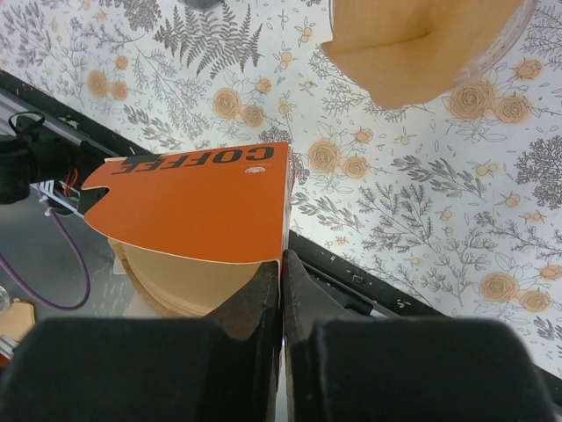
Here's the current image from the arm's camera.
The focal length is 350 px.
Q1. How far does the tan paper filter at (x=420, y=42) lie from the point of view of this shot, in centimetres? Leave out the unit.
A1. 23.6

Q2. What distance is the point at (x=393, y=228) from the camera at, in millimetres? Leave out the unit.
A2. 426

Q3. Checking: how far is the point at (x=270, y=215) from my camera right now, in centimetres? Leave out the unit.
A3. 15.0

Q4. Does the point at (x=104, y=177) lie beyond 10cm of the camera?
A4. Yes.

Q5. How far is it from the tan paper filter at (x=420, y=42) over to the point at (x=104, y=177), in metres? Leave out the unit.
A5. 0.228

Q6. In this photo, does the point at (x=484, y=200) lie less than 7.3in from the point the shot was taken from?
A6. No.

